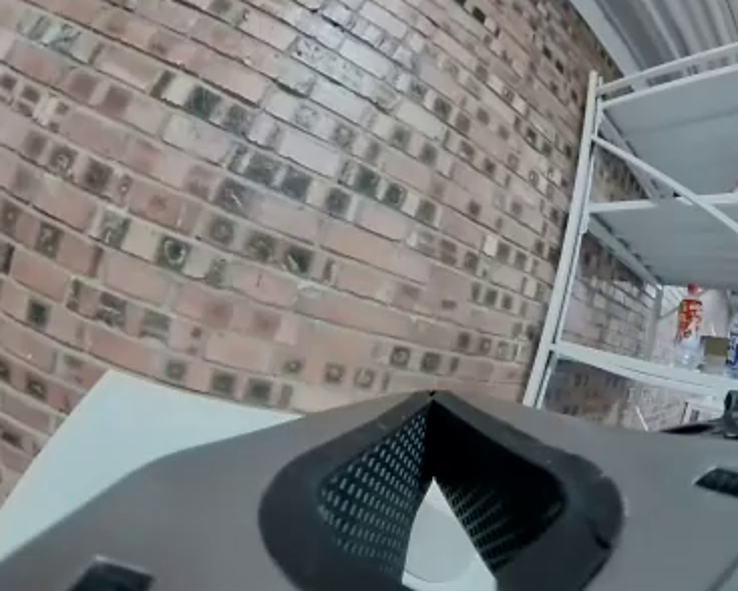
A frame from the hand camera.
Checking: how far is the surface at (467, 509) from my camera right now? A rough figure will do.
3 inches
Is the surface at (556, 149) nearer the camera than the surface at (212, 193), or is it the reverse?
the surface at (212, 193)
Which lies at a shorter distance from the camera: the surface at (314, 206) or the surface at (600, 25)?
the surface at (314, 206)
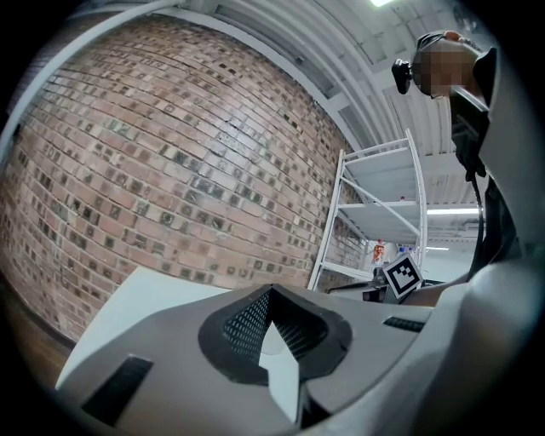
Checking: how far is the surface at (181, 263) from my camera right now? A rough figure will do.
17 inches
Is the surface at (208, 191) nearer the camera than the surface at (263, 238), or is it the reverse?
the surface at (208, 191)
Which lies at a shorter distance from the camera: the surface at (204, 272) or the surface at (273, 143)?
the surface at (204, 272)
